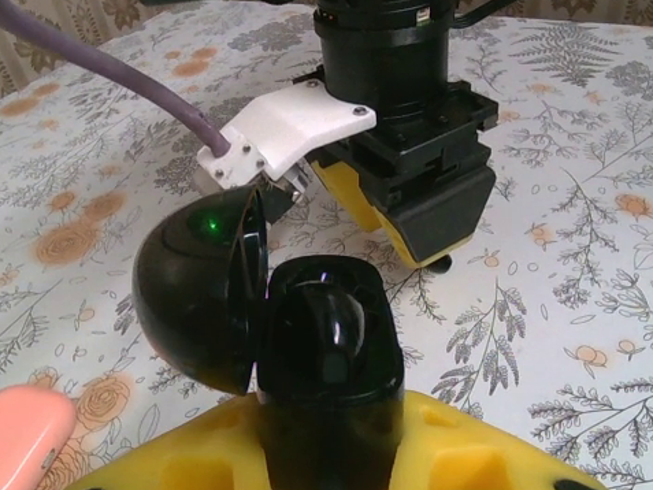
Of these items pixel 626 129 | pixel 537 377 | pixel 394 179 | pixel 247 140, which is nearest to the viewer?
pixel 247 140

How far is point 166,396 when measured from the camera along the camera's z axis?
264mm

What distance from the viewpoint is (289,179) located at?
225mm

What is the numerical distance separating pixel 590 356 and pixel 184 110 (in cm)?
21.6

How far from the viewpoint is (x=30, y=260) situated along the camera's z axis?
1.159 ft

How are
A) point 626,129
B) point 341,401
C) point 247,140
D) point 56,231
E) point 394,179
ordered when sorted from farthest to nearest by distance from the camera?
point 626,129
point 56,231
point 394,179
point 247,140
point 341,401

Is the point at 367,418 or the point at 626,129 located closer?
the point at 367,418

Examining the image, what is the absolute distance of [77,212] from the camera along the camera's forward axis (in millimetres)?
389

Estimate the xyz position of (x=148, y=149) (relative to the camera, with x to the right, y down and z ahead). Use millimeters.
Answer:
(-151, -81, 447)

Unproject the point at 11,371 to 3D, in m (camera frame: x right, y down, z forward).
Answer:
(-0.170, 0.068, 0.284)

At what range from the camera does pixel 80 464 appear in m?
0.241

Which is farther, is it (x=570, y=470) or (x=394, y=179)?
(x=394, y=179)

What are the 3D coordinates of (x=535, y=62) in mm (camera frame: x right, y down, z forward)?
(198, -173, 499)

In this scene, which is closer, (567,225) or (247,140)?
(247,140)

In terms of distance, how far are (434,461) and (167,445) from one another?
36 mm

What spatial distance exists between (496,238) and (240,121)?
0.173 metres

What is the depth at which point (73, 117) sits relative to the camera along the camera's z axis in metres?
0.511

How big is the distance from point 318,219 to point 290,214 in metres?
0.020

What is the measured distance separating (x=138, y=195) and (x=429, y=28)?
0.266 metres

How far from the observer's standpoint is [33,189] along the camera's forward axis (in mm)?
420

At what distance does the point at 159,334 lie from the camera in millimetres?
76

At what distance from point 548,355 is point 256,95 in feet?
1.183

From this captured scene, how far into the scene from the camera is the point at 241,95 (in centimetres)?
51.0
